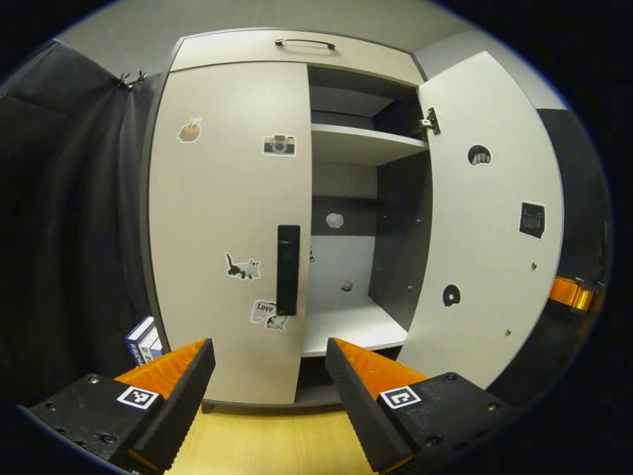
Along the camera's viewing axis, pixel (300, 98) is 11.7 inches out.
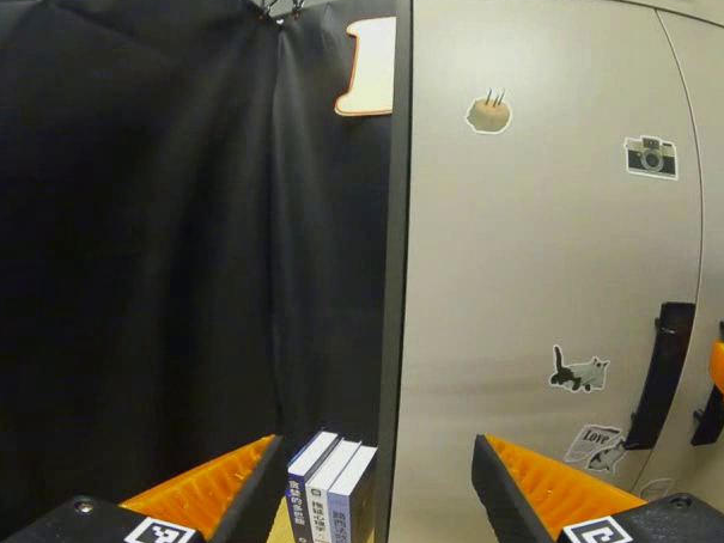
Along the camera's viewing axis, pixel (174, 506) is 3.2 inches out.
